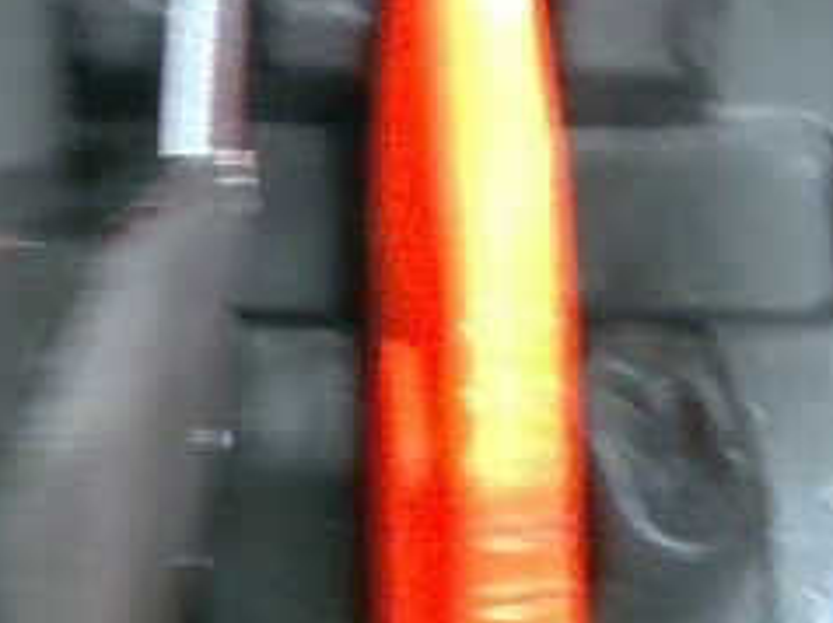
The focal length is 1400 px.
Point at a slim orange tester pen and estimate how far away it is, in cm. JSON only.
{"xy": [470, 302], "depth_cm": 10.5}
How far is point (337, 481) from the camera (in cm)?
10.9
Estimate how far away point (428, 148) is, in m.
0.110
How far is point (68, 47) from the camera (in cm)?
10.7
